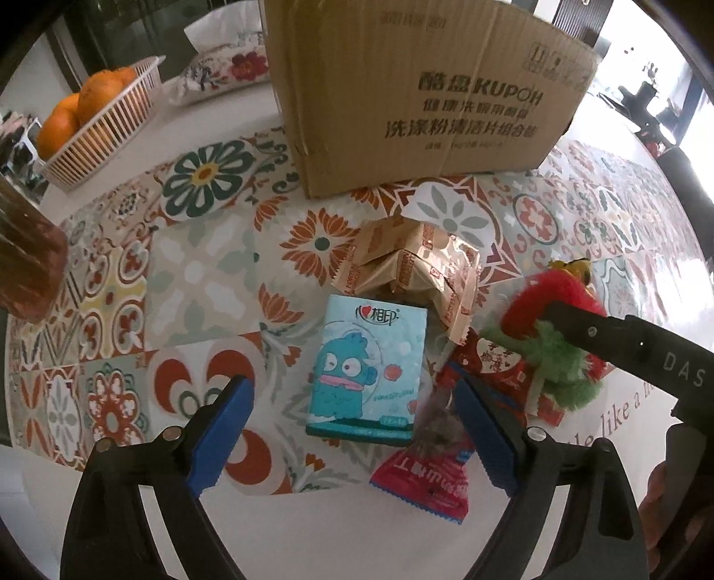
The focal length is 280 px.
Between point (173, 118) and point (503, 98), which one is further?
point (173, 118)

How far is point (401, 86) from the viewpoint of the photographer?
0.352ft

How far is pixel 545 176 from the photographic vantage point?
0.216 meters

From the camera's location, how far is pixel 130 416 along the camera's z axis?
13.5 centimetres

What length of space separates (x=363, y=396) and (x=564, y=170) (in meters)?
0.334

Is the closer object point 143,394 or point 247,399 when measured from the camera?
point 247,399

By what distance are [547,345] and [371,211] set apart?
5.59 inches

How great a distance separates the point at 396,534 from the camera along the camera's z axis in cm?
12.1

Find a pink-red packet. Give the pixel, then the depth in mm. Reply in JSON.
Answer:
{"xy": [423, 482], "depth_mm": 117}

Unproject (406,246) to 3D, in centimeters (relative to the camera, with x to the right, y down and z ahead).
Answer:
(2.7, -2.9, 13.8)

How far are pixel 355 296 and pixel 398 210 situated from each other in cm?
8.2

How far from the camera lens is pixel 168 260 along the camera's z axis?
0.172m

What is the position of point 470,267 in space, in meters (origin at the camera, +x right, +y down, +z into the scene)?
(0.073, -0.022, 0.161)

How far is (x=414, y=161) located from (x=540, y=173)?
16.6cm

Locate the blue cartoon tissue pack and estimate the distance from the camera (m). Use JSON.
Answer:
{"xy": [368, 370], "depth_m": 0.126}

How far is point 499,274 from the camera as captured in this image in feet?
0.577

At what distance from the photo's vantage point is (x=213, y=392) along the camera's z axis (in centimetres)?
14.6

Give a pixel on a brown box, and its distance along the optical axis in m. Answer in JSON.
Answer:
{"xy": [415, 89], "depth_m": 0.110}

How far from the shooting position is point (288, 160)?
0.203 m

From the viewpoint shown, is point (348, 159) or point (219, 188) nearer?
point (348, 159)
